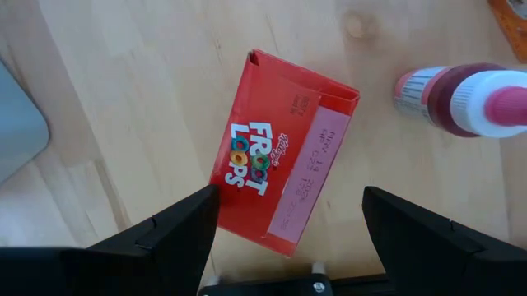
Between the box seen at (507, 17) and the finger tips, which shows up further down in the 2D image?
the finger tips
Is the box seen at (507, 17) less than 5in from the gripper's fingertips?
no
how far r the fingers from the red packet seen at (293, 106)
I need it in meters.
0.038m
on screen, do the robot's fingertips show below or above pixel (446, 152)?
below
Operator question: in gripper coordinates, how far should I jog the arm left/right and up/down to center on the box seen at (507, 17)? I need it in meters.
0.140m right, then 0.077m up
